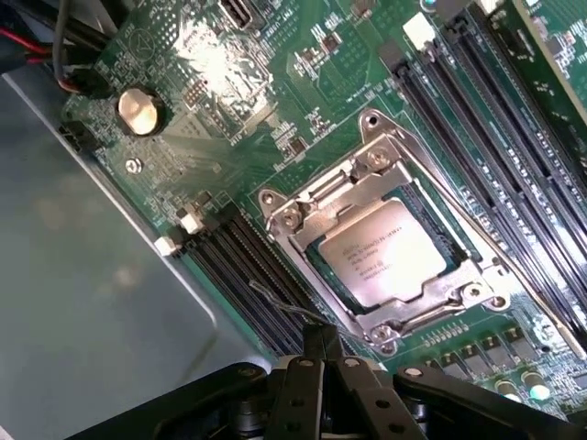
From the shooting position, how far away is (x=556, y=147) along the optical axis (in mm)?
126

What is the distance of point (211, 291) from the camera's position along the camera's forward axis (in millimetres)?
196

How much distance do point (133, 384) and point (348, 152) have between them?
5.03 inches

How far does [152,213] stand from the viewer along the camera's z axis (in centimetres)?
18.8

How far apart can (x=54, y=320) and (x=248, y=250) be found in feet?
0.28

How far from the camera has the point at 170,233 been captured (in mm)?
166

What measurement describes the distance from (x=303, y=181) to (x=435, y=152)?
55 mm

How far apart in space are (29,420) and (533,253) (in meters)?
0.19

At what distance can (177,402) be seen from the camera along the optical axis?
84 mm

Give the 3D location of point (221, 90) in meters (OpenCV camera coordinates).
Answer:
(-0.031, -0.057, 0.154)

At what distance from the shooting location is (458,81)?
0.416 feet

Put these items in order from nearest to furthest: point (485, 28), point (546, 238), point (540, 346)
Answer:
point (485, 28) < point (546, 238) < point (540, 346)

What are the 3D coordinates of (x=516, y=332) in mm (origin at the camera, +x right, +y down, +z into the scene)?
(99, 48, 158)

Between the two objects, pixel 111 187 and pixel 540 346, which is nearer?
pixel 540 346

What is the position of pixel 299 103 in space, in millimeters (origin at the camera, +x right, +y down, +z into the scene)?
(3, -50, 147)

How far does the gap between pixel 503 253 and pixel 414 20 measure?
9.7cm

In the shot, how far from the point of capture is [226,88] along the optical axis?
15.3 cm

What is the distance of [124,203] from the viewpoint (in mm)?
185

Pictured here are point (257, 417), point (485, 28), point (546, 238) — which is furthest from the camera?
point (546, 238)

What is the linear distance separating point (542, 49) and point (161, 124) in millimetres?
145

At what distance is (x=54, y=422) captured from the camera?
0.12m

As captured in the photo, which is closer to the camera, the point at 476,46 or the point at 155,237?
the point at 476,46
